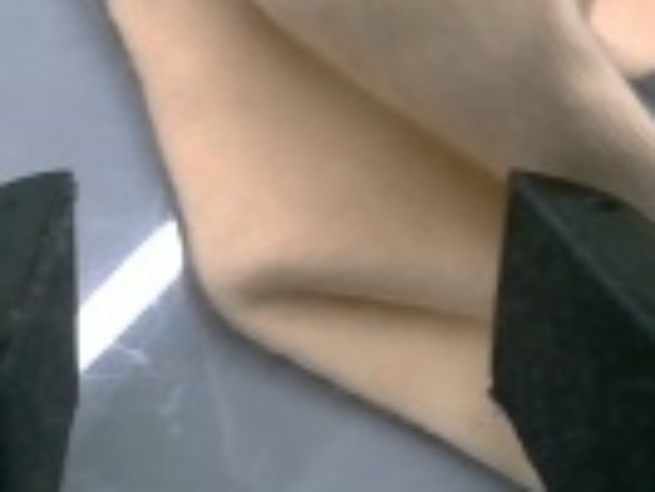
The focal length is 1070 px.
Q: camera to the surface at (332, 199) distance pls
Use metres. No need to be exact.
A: 0.12 metres.
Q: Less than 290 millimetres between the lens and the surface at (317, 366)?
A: Yes.
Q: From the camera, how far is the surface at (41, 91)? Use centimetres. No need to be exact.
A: 14 centimetres.
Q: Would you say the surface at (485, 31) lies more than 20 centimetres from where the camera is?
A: No.
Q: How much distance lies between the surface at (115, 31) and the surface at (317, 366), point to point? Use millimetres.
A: 58 millimetres.
